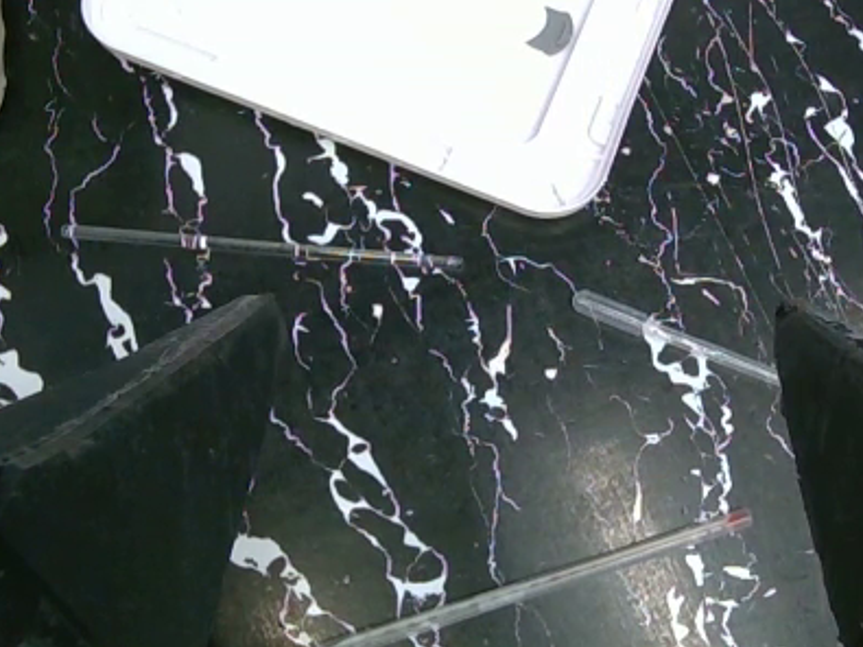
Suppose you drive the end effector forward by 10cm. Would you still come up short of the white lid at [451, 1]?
yes
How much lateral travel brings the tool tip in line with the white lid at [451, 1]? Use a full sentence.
Laterally, the white lid at [451, 1] lies away from the gripper tips by 4.7cm to the left.
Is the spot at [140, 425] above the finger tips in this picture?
No.
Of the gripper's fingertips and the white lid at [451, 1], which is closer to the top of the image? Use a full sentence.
The white lid at [451, 1] is nearer the top of the image than the gripper's fingertips.
